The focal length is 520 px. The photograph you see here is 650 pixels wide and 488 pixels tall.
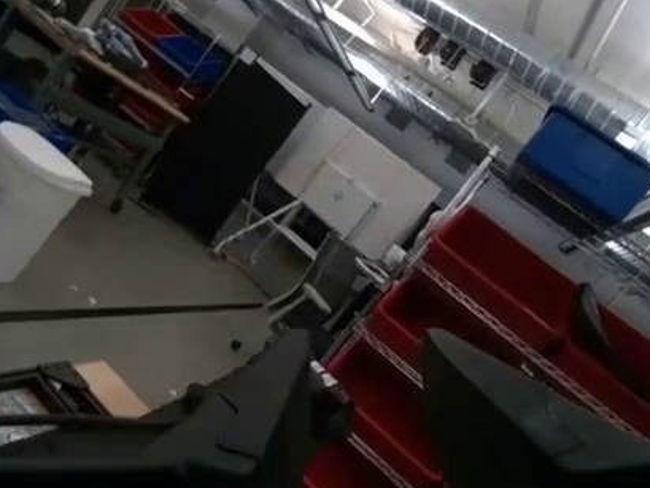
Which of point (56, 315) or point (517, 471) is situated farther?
point (56, 315)

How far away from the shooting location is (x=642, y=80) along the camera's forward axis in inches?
137.79

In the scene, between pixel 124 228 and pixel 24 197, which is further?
pixel 124 228

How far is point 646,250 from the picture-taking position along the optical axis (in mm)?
4412

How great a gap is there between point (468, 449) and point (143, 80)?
14.431 ft

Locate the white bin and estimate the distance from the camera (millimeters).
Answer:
(11, 199), 2188 millimeters

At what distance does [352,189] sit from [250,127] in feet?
4.026

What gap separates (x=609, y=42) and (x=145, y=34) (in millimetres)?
4186

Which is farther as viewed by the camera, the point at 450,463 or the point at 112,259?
the point at 112,259

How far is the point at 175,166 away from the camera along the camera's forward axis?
16.421ft

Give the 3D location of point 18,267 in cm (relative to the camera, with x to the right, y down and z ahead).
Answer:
(-144.5, 11.3, 238.8)

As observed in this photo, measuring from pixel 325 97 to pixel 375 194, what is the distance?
122.3cm

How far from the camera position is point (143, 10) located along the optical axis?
5501mm

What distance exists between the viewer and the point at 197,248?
16.782ft

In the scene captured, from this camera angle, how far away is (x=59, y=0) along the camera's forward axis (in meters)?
3.605

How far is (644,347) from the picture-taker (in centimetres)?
198.4

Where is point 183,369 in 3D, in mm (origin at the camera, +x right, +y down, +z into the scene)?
(-793, 704, 2845)

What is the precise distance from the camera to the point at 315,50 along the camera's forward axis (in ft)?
18.737
